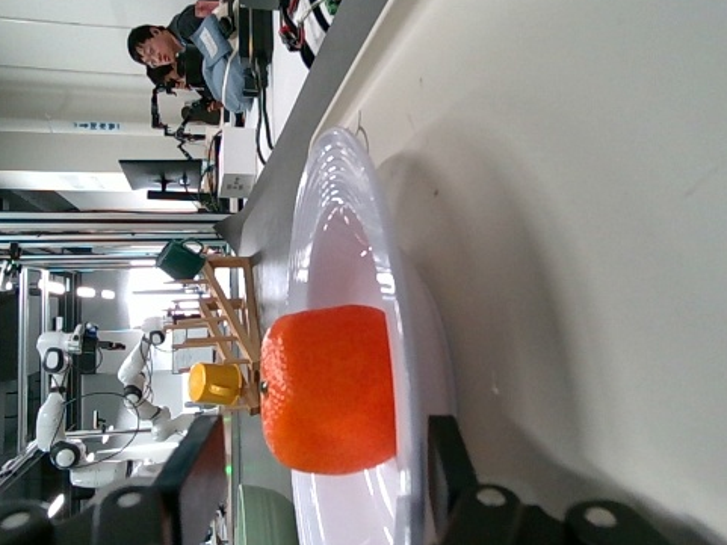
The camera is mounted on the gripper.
Where along the depth axis is the orange located at (330, 387), counting from the camera?
[a] 49.2cm
[b] 32.5cm
[c] 21.5cm
[d] 74.5cm
Answer:
[c]
Where along the depth axis is the plate located at (346, 245), counting from the camera?
[a] 28.6cm
[b] 14.6cm
Answer:
[a]
Where along the depth axis is the spot at pixel (620, 243), counting from the camera?
[a] 12.1cm
[b] 28.8cm
[c] 18.7cm
[d] 44.5cm
Answer:
[a]
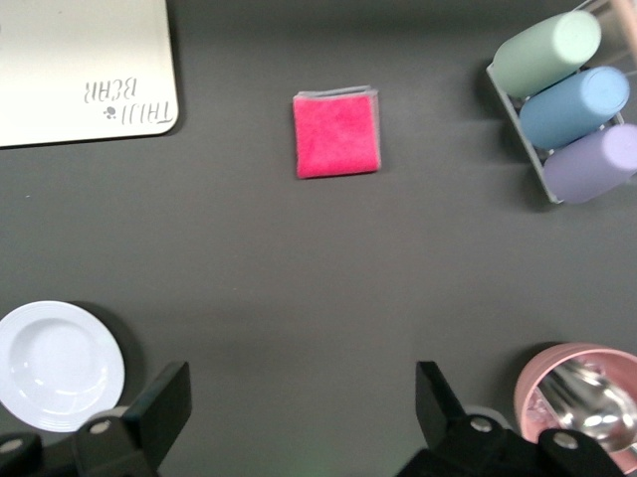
Where along the depth axis is the pink cloth located at (337, 134), counting from the camera?
[a] 112.8cm
[b] 54.8cm
[c] 78.6cm
[d] 38.2cm
Answer:
[b]
Where along the depth axis is the spot at pixel (132, 331), counting from the camera?
[a] 132.2cm
[b] 63.0cm
[c] 277.5cm
[d] 30.0cm
Answer:
[b]
Where along the depth axis is the plate located at (55, 363), counting from the camera?
[a] 316.0cm
[b] 63.3cm
[c] 184.9cm
[d] 108.1cm
Answer:
[b]
